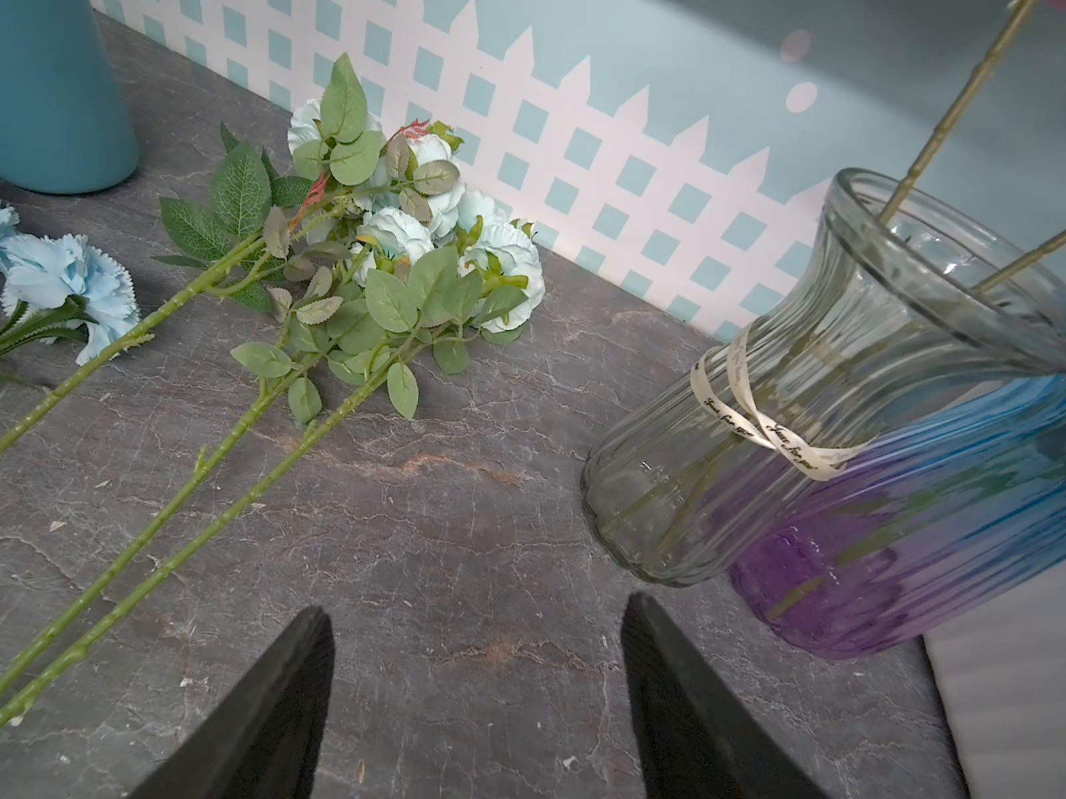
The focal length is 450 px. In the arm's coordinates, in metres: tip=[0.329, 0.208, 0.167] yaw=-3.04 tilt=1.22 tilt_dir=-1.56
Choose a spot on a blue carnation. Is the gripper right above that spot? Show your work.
Blue carnation: pixel (55, 267)
Spot straight below the gripper: (379, 743)
Offset right in the picture ≈ -0.213 m
Offset up in the picture ≈ 0.181 m
Picture right, in the arm's axes = (cos(yaw), sin(yaw)) = (cos(-3.04), sin(-3.04)) = (-0.995, -0.101)
Picture up, in the arm's axes = (-sin(yaw), cos(yaw)) = (0.101, -0.995)
Move = offset right × picture right + offset up × picture up = -0.213 × (-0.995, -0.101) + 0.181 × (0.101, -0.995) = (0.230, -0.159) m
Goal = tip + move = (0.329, 0.208) + (0.230, -0.159) = (0.559, 0.049) m
Length of the move = √(0.230² + (-0.159)²) = 0.280 m
Lined up (within 0.02 m)? 0.280 ≥ 0.02, so no
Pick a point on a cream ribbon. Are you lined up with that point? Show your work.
Cream ribbon: pixel (819, 461)
Spot straight below the gripper: (379, 743)
Offset right in the picture ≈ 0.167 m
Offset up in the picture ≈ 0.088 m
Picture right, in the arm's axes = (cos(yaw), sin(yaw)) = (cos(-3.04), sin(-3.04)) = (-0.995, -0.101)
Picture up, in the arm's axes = (-sin(yaw), cos(yaw)) = (0.101, -0.995)
Move = offset right × picture right + offset up × picture up = 0.167 × (-0.995, -0.101) + 0.088 × (0.101, -0.995) = (-0.157, -0.104) m
Goal = tip + move = (0.329, 0.208) + (-0.157, -0.104) = (0.172, 0.104) m
Length of the move = √((-0.157)² + (-0.104)²) = 0.188 m
Lined up (within 0.02 m)? 0.188 ≥ 0.02, so no
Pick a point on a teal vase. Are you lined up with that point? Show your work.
Teal vase: pixel (20, 54)
Spot straight below the gripper: (379, 743)
Offset right in the picture ≈ -0.286 m
Offset up in the picture ≈ 0.302 m
Picture right, in the arm's axes = (cos(yaw), sin(yaw)) = (cos(-3.04), sin(-3.04)) = (-0.995, -0.101)
Picture up, in the arm's axes = (-sin(yaw), cos(yaw)) = (0.101, -0.995)
Move = offset right × picture right + offset up × picture up = -0.286 × (-0.995, -0.101) + 0.302 × (0.101, -0.995) = (0.315, -0.272) m
Goal = tip + move = (0.329, 0.208) + (0.315, -0.272) = (0.644, -0.064) m
Length of the move = √(0.315² + (-0.272)²) = 0.416 m
Lined up (within 0.02 m)? 0.416 ≥ 0.02, so no
